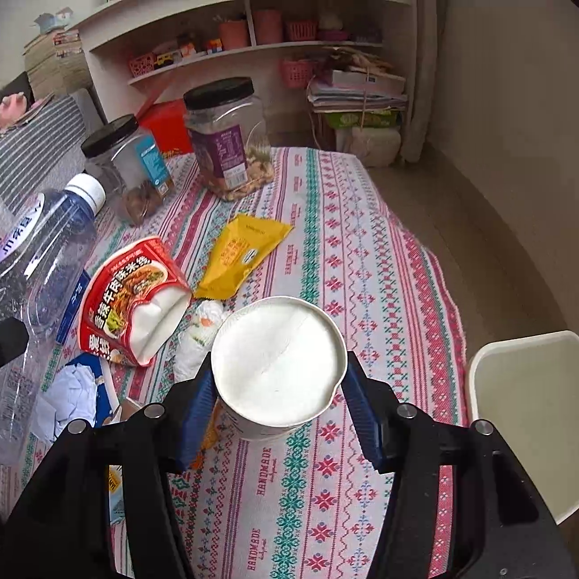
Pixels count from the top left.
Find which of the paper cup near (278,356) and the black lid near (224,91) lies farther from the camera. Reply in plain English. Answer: Of the paper cup near (278,356) and the black lid near (224,91), the one with the larger depth is the black lid.
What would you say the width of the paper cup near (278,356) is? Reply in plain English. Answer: To fit around the paper cup near (278,356), the fingers should spread 2.1 in.
